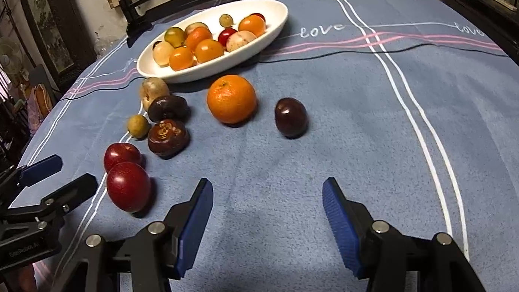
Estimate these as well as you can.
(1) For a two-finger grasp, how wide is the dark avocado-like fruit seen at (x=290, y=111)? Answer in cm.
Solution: ~2.6 centimeters.
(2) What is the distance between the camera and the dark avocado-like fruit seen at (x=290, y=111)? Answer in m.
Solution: ~0.177 meters.
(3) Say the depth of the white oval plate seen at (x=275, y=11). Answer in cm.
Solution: ~34.7 centimeters.
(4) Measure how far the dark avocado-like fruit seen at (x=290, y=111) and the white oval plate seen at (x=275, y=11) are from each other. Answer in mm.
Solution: ~244 millimeters.
